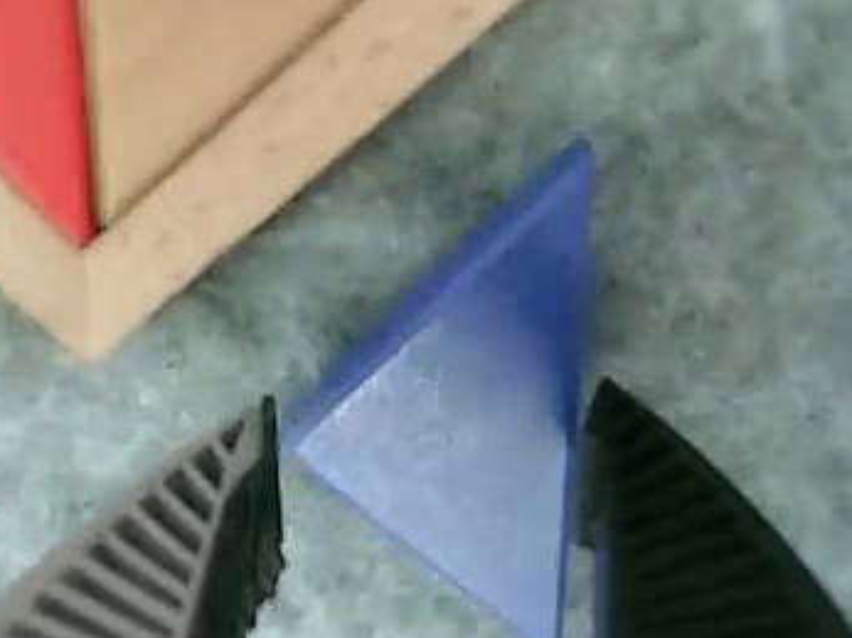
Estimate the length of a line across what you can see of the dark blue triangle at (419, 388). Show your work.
True span ≈ 2.9 cm
Edges: (319, 382), (582, 399)
Span in the image = √((582 − 319)² + (399 − 382)²) = 264 px
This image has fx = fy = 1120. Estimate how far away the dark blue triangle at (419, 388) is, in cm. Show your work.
Distance = focal length × true span / span in the image = 1120 × 2.9 / 264 = 12.3 cm
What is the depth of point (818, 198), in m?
0.123
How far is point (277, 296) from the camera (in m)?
0.127
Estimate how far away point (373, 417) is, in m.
0.120
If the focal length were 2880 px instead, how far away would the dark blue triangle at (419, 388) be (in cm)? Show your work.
Distance = focal length × true span / span in the image = 2880 × 2.9 / 264 = 31.6 cm
